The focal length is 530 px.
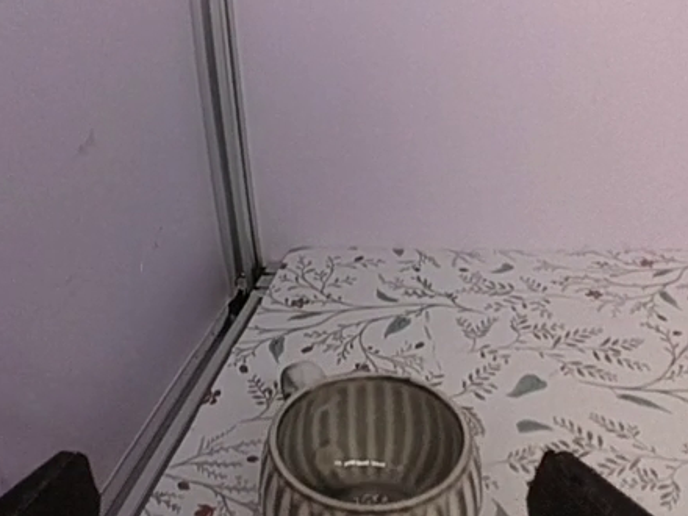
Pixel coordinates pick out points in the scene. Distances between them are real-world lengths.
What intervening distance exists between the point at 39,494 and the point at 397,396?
0.196 meters

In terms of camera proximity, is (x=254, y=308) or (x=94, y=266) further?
(x=254, y=308)

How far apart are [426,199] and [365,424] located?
0.300 m

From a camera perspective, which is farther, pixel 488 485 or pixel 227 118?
pixel 227 118

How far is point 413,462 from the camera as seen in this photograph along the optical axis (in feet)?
0.832

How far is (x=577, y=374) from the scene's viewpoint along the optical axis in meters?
0.348

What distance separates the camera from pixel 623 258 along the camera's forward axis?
0.489m

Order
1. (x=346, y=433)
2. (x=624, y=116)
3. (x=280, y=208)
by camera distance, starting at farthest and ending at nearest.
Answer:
(x=280, y=208)
(x=624, y=116)
(x=346, y=433)

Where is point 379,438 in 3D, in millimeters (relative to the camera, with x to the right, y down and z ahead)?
(19, 92, 263)

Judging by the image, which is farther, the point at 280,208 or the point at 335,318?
the point at 280,208

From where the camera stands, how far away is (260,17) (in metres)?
0.459

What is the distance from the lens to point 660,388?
32.1 cm

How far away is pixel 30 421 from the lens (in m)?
0.261

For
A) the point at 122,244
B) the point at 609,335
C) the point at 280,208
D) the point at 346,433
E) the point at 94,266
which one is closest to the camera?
the point at 346,433

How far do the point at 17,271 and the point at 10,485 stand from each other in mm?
122

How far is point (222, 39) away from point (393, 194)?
0.725 feet

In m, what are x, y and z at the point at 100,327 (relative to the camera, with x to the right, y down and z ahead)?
(-0.163, 0.049, 0.332)

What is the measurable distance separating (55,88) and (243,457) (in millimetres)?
249

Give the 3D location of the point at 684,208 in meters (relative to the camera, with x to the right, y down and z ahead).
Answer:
(0.350, -0.044, 0.473)

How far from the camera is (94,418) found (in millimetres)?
321

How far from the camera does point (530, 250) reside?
1.695 feet

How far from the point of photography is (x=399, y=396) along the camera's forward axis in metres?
0.252

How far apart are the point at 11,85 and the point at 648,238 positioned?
0.562 m
